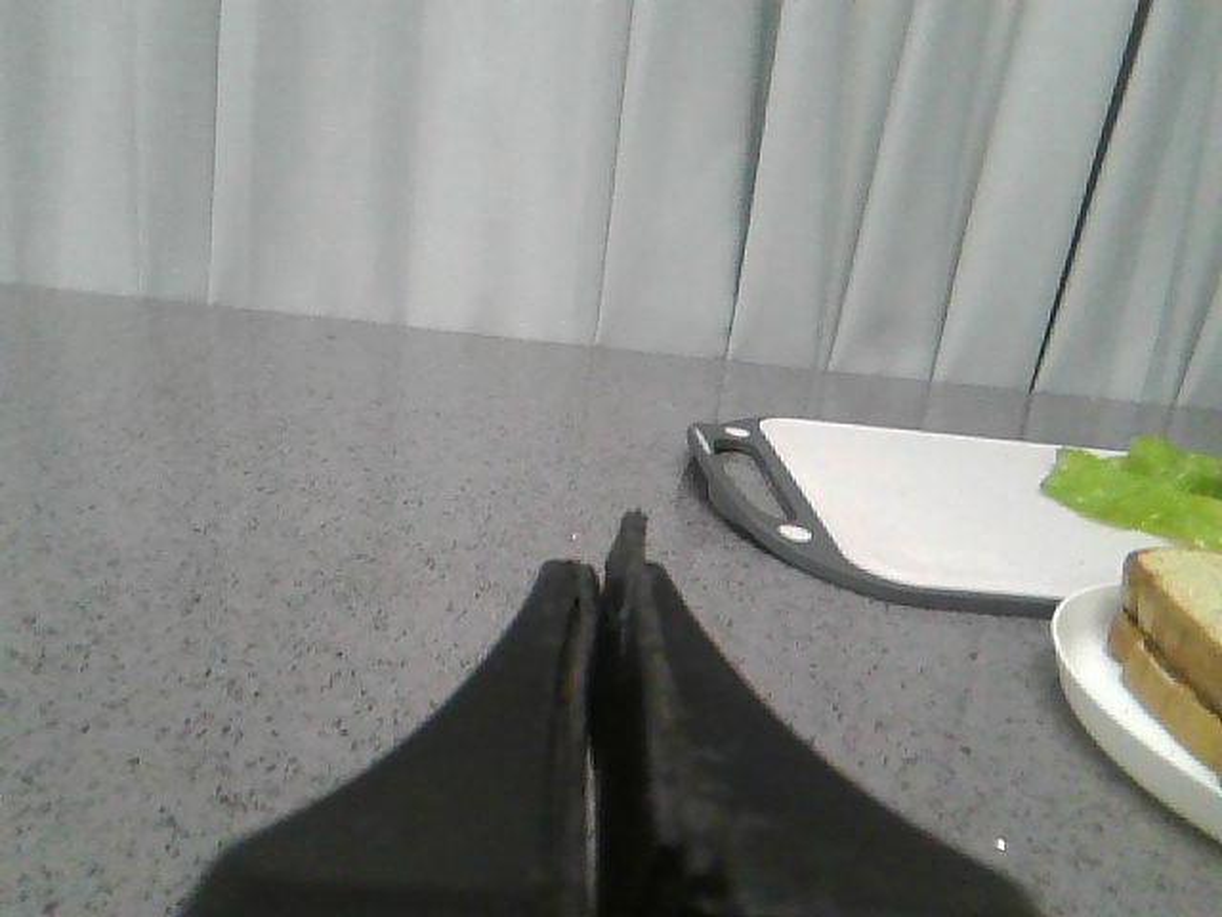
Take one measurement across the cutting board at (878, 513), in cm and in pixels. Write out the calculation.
Real size ≈ 23.7 cm
Endpoints: (710, 497), (1164, 542)
Size in the image = √((1164 − 710)² + (542 − 497)²) = 456 px
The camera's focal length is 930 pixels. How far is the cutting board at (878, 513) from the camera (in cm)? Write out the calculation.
Distance = focal length × real size ÷ size in the image = 930 × 23.7 ÷ 456 = 48.3 cm
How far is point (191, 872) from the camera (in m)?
0.219
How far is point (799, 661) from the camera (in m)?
0.342
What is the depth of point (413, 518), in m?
0.420
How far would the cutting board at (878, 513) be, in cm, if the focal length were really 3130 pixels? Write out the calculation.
Distance = focal length × real size ÷ size in the image = 3130 × 23.7 ÷ 456 = 162.7 cm
